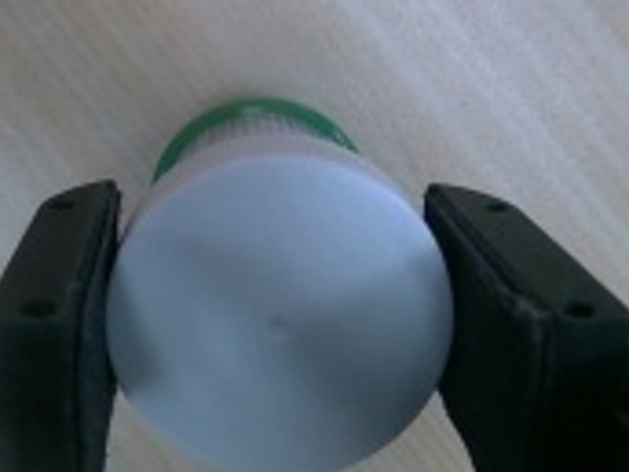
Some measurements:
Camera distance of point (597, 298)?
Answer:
7.9 cm.
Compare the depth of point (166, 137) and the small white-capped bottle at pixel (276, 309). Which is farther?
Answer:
Point (166, 137).
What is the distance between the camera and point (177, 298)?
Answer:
8.4 cm.
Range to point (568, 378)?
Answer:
7.6 cm.
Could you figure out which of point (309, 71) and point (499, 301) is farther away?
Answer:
Point (309, 71).
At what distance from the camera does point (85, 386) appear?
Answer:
7.5 cm.
